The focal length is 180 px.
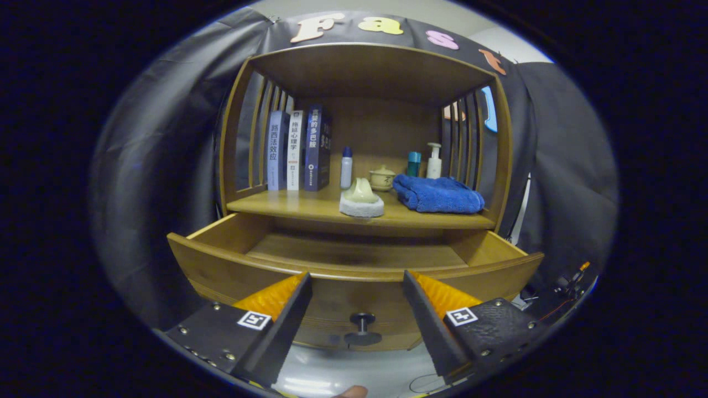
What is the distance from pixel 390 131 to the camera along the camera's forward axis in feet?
1.880

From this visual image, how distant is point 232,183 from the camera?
0.996 ft

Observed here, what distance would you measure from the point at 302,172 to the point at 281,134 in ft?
0.442

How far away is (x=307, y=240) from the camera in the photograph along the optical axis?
435 millimetres

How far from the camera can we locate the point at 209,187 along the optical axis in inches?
21.28

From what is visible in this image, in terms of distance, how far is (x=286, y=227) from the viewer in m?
0.484

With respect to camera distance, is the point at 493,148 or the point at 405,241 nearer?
the point at 405,241

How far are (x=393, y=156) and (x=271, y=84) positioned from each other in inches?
18.86

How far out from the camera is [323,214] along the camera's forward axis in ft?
0.943

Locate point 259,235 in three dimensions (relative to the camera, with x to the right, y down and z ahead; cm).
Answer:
(-24.3, 8.1, 39.3)

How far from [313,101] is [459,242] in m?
0.699

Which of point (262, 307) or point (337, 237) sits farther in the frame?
point (337, 237)

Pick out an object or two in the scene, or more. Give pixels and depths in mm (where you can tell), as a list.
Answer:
- dark round knob (362, 320)
- small bottle (346, 167): 512 mm
- wooden cabinet (232, 138): 270 mm
- teal container (414, 164): 514 mm
- lidded pot (382, 178): 505 mm
- tabletop (310, 207): 321 mm

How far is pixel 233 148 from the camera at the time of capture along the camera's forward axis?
283 mm

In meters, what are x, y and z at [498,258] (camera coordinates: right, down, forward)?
(0.258, 0.111, 0.245)

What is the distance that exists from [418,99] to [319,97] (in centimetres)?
35.3

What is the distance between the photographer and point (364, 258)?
37.4cm

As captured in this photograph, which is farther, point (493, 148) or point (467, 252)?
point (493, 148)
